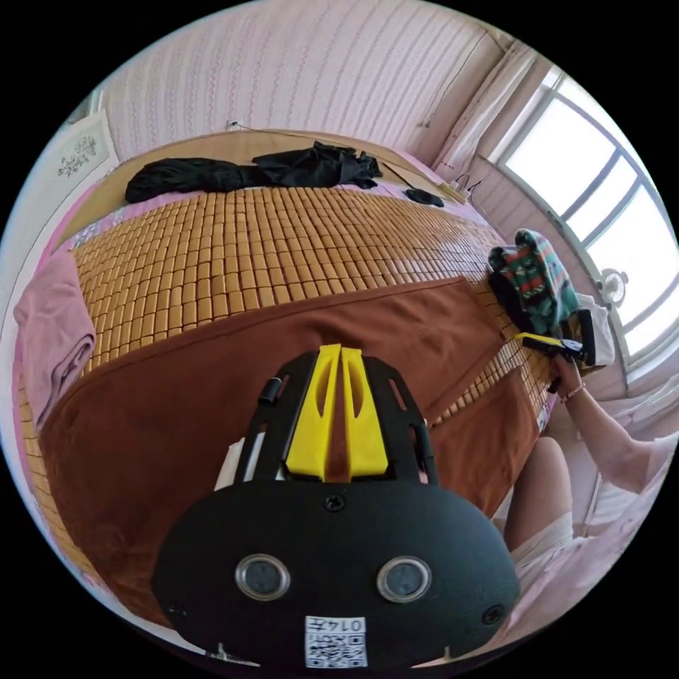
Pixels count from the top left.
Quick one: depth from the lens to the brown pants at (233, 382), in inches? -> 8.6 in.
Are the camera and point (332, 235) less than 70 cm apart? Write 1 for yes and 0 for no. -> 1
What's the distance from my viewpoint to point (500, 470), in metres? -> 0.275 m.
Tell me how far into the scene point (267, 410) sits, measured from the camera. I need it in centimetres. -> 7.9 cm.
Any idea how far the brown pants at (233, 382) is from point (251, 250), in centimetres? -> 24.6 cm.
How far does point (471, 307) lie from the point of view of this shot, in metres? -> 0.450 m.
